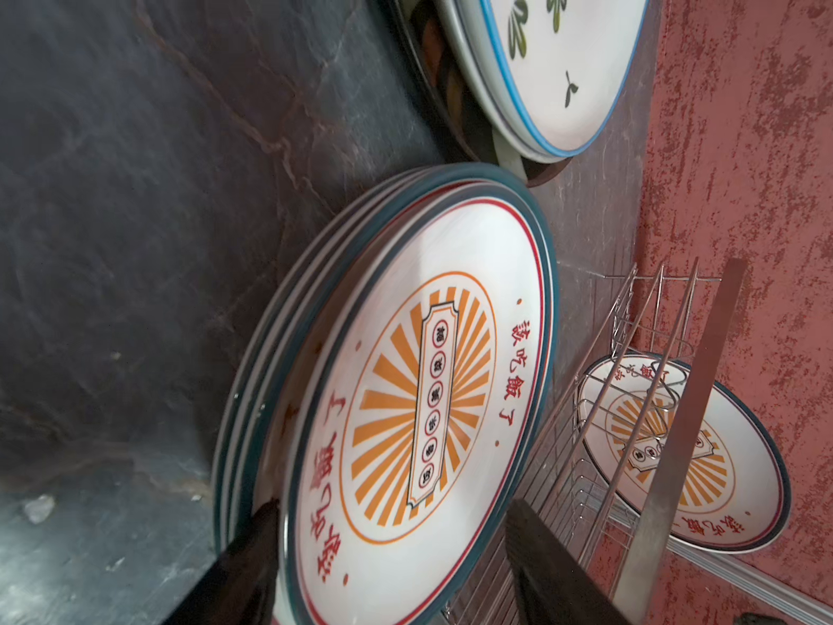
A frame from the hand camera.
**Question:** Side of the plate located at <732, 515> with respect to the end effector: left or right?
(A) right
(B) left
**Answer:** A

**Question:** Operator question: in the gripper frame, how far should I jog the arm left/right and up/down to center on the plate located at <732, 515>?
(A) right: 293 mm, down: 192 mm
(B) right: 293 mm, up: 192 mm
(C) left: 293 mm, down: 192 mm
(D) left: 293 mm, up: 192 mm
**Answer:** A

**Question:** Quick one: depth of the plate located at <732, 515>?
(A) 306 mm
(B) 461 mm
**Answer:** A

